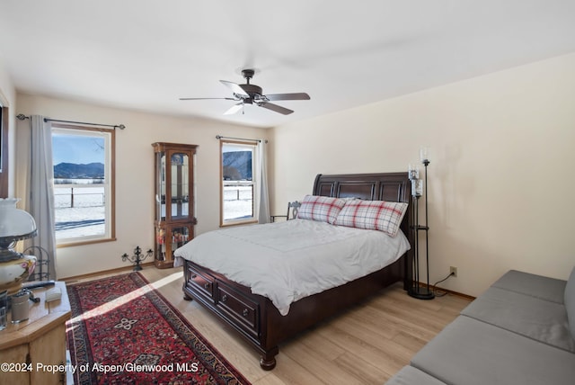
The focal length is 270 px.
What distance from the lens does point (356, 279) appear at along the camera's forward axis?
272 centimetres

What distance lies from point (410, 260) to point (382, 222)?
0.67 meters

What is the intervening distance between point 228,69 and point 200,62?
286 mm

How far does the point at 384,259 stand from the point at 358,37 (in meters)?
2.16

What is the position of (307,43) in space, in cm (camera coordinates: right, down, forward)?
(17, -124, 230)

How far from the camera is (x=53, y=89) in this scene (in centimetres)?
333

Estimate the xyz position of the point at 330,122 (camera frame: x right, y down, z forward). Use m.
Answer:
(0.72, -1.18, 4.66)

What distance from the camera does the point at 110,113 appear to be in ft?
13.5

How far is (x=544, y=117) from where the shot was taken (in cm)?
265

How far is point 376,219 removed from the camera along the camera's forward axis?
3299 millimetres

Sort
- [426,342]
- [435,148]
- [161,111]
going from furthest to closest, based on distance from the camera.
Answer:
[161,111] > [435,148] > [426,342]

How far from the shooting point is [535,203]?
2.70 metres

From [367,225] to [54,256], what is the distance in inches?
158

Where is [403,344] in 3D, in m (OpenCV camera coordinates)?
(0.97, 1.26, 2.28)

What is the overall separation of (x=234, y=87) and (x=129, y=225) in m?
3.09

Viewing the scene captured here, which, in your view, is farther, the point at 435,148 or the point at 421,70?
the point at 435,148

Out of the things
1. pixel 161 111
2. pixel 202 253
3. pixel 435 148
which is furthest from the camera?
pixel 161 111

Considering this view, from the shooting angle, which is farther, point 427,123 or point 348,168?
point 348,168

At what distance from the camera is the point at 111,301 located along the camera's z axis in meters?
3.08

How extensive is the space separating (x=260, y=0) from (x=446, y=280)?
138 inches

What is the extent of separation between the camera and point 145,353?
2.17 metres

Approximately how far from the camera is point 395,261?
3.28 m

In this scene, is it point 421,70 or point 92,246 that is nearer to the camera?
point 421,70
